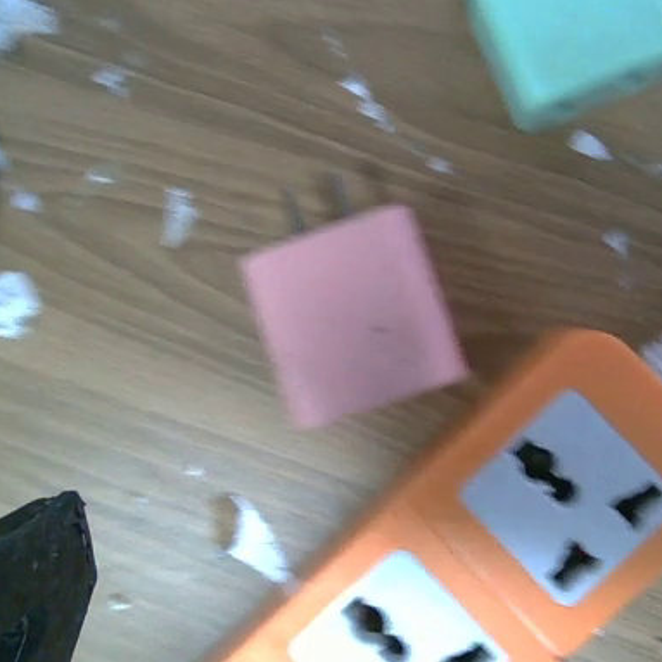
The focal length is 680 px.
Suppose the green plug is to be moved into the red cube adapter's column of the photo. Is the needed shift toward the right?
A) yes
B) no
B
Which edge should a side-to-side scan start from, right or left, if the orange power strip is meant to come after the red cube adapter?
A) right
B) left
B
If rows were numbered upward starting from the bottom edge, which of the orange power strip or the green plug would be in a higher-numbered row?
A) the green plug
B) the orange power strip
A
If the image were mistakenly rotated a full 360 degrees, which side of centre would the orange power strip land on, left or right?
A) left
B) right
B
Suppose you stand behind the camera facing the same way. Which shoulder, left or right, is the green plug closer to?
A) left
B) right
B
